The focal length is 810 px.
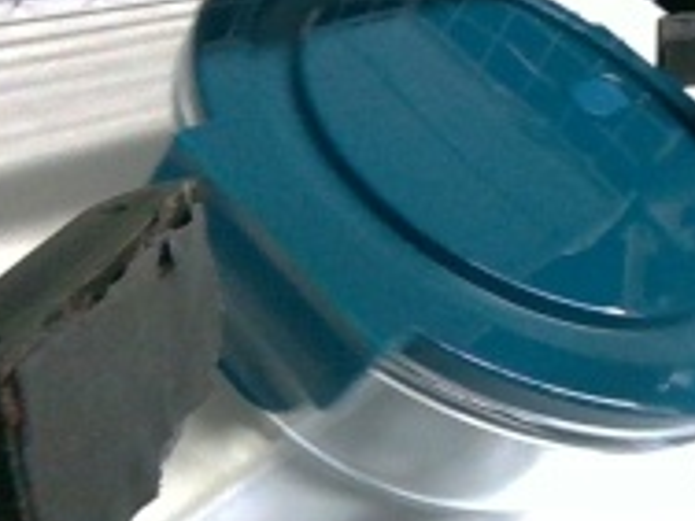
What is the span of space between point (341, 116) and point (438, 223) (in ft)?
0.104

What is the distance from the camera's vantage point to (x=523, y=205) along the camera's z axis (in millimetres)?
167

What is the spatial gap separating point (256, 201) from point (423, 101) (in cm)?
5.8

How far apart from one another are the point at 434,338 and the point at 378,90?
0.067 meters

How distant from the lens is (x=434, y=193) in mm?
158

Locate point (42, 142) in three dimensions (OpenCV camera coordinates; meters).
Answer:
(-0.078, -0.031, 0.223)

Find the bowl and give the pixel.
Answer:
(445,441)

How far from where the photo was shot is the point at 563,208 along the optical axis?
171 mm

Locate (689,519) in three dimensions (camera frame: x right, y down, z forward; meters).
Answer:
(0.098, 0.075, 0.223)

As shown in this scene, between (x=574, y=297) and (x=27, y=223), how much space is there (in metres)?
0.130

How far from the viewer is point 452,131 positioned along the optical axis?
177 millimetres

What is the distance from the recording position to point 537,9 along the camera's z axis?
220 mm

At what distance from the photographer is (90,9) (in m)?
0.269

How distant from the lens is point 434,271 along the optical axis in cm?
14.5

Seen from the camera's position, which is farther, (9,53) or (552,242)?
(9,53)

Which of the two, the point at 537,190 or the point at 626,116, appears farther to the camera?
the point at 626,116

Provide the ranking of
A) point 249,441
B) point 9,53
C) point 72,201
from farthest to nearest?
point 9,53 > point 72,201 > point 249,441

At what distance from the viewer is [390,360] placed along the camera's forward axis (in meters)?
0.130
